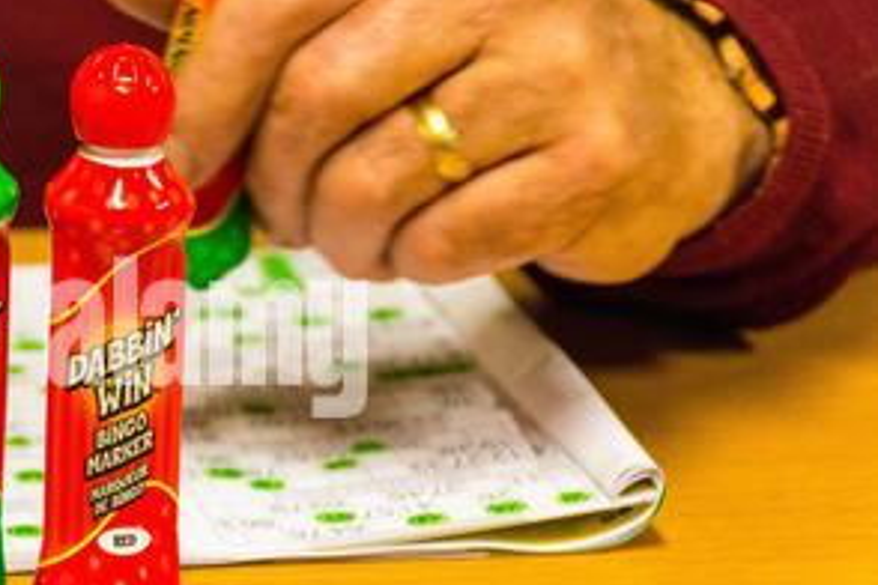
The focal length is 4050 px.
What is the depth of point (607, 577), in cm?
98.6
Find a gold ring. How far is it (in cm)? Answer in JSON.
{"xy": [440, 141], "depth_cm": 103.6}
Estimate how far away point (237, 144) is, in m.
1.042
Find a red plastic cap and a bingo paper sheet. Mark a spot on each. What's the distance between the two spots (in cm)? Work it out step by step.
Red plastic cap: pixel (123, 99), depth: about 88.9 cm
Bingo paper sheet: pixel (255, 422), depth: about 107.6 cm
Difference across the image: about 7.9 cm
Depth difference = 107.6 - 88.9 = 18.7 cm
Distance = sqrt(difference across the image^2 + depth difference^2) = sqrt(7.9^2 + 18.7^2) = 20.3 cm
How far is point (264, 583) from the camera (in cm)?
97.4
